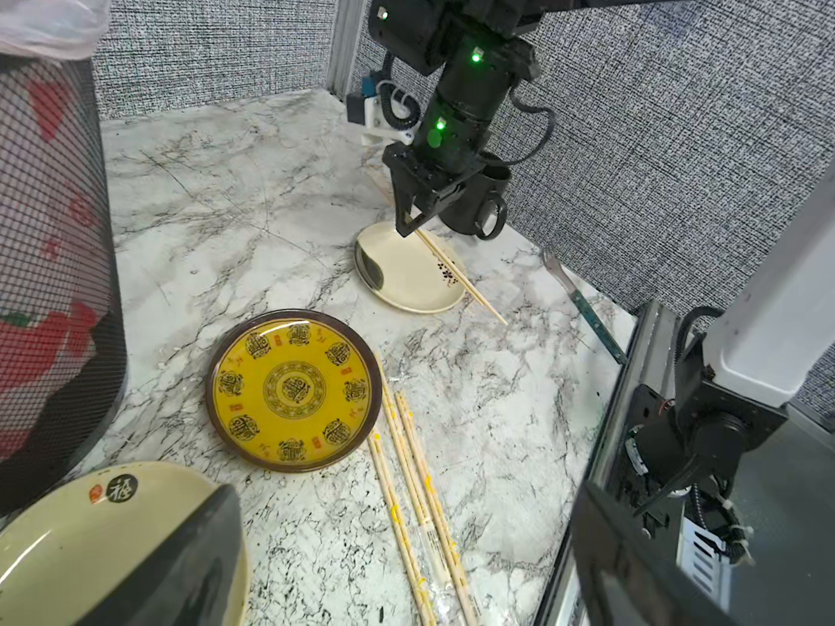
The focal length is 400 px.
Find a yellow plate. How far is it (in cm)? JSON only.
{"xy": [293, 391], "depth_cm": 34.8}
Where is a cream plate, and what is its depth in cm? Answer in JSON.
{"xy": [419, 287], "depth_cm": 48.7}
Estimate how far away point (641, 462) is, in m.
0.403
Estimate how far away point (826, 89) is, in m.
0.458
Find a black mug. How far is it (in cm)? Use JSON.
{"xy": [467, 215], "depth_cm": 58.0}
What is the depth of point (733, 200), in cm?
54.6
